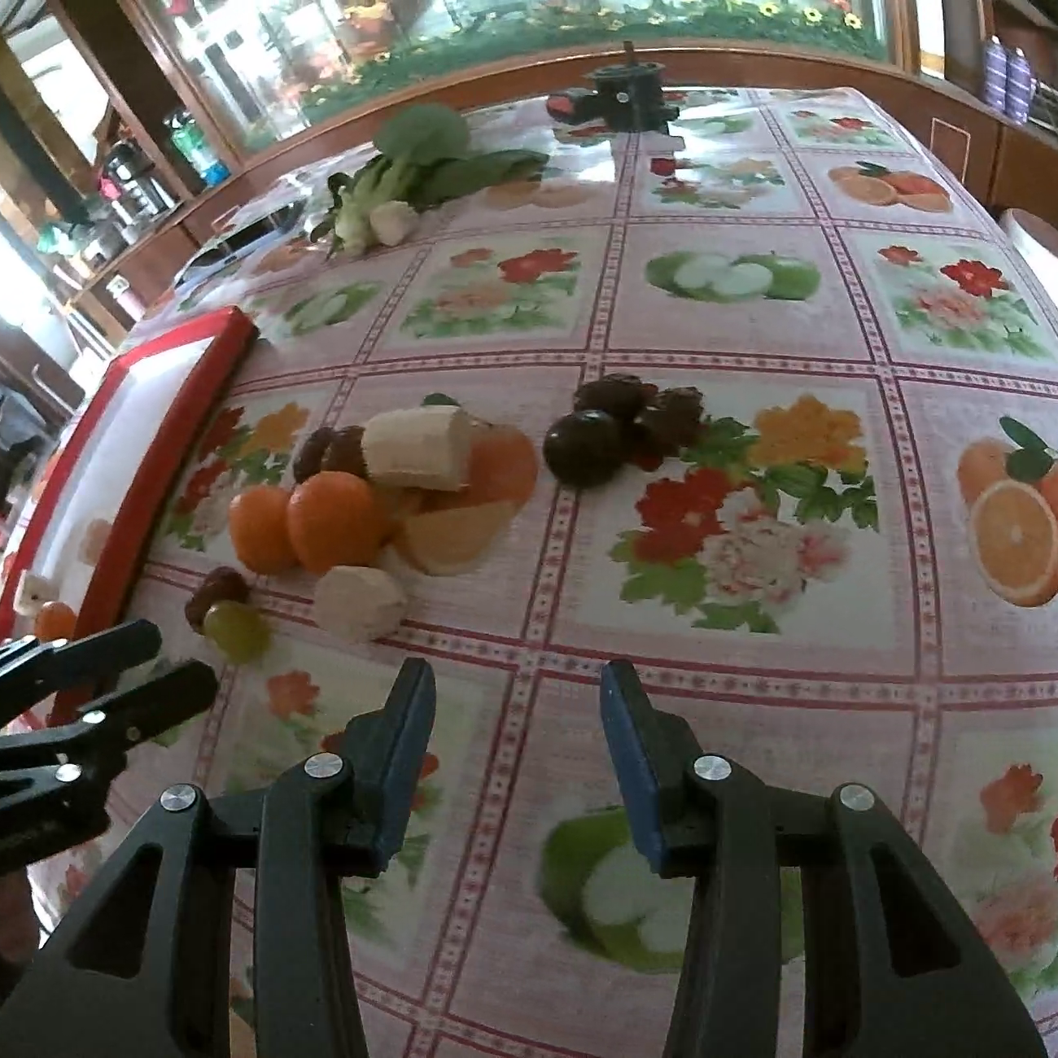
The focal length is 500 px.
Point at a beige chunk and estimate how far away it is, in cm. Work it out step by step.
Position in the image: (413, 446)
Edges: (413, 487), (417, 408)
Span in pixels = sqrt((417 - 413)**2 + (487 - 408)**2) = 79 px
Actual span ~ 2.8 cm
Depth = focal length * actual span / span in pixels = 500 * 2.8 / 79 = 17.7 cm
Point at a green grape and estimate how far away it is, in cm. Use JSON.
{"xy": [232, 626], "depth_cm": 16.4}
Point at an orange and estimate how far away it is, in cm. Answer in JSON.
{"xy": [336, 516], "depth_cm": 15.7}
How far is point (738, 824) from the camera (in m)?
0.061
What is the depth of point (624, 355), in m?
0.190
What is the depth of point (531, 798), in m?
0.128
